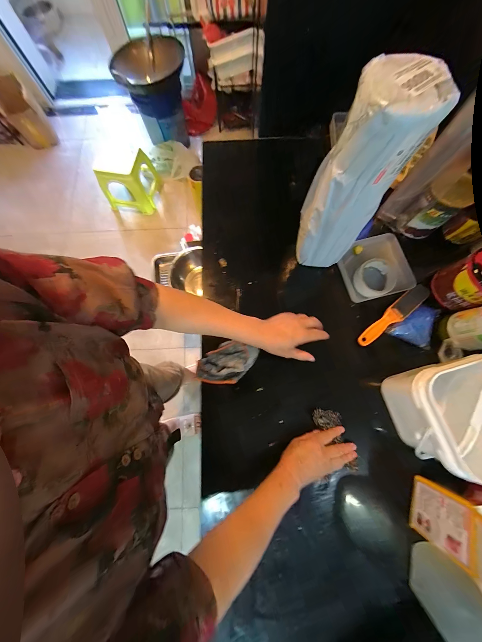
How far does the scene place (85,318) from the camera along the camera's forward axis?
256 mm

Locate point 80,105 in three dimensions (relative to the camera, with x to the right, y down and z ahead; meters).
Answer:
(-1.255, -1.690, 1.747)

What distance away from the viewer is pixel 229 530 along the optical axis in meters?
0.336

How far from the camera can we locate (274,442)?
481mm

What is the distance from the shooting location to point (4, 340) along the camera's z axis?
0.178m

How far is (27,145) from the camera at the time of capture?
1723 mm

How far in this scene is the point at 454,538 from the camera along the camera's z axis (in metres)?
0.363

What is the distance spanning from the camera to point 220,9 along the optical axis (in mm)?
1132

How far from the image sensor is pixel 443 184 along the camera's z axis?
0.476m

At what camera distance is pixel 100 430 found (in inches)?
9.62

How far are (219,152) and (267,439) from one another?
2.740 feet

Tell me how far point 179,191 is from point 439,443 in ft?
5.984

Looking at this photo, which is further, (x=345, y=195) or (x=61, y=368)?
(x=345, y=195)

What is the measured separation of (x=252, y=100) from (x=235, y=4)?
1.175 feet

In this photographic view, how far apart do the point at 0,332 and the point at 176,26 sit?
2002 mm

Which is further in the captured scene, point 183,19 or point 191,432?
point 183,19

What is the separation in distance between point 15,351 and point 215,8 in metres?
1.912

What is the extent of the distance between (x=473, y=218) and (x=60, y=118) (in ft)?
9.190

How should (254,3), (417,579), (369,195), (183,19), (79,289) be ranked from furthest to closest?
(183,19) → (254,3) → (417,579) → (369,195) → (79,289)

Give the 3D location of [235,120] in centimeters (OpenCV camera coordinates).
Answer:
(-3.6, -135.0, 149.6)

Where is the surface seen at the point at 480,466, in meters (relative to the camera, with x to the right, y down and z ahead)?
(0.402, 0.245, 0.374)

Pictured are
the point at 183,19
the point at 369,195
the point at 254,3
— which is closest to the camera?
the point at 369,195

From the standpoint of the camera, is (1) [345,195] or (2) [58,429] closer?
(2) [58,429]
